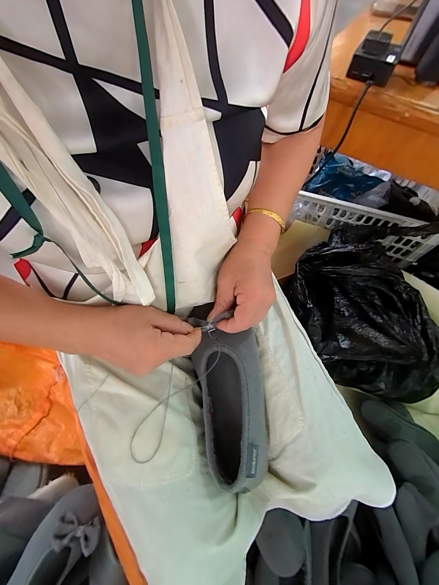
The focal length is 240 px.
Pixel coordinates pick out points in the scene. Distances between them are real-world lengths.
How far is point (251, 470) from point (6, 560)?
1.474ft

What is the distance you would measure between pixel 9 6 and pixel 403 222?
2.819 ft

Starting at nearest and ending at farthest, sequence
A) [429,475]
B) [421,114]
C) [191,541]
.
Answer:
1. [191,541]
2. [421,114]
3. [429,475]

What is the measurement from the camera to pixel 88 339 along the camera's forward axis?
0.243 m

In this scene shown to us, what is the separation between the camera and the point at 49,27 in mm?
113

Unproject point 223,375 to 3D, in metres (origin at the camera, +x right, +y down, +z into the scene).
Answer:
(0.006, 0.116, 0.331)

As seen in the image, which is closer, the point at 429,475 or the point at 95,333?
the point at 95,333

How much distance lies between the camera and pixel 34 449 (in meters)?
0.468

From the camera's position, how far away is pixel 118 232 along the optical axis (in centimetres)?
18.8

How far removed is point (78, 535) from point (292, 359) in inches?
17.67

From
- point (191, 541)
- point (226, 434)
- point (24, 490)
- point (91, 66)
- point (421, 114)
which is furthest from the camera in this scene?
point (24, 490)

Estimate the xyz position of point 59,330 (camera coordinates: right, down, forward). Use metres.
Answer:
(-0.158, 0.038, 0.235)

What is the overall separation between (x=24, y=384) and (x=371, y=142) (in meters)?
0.914

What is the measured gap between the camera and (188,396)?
323 mm

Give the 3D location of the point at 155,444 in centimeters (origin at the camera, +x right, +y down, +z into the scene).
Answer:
(-7.2, 17.1, 26.7)

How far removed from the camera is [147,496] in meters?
0.255

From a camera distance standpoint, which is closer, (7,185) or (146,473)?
(7,185)

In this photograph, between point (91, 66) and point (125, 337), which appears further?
point (125, 337)

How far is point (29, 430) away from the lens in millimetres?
492

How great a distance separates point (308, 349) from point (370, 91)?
1.485ft

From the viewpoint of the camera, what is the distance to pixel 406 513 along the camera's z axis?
18.35 inches

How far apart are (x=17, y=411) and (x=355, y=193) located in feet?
3.560

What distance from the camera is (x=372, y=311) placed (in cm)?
55.9
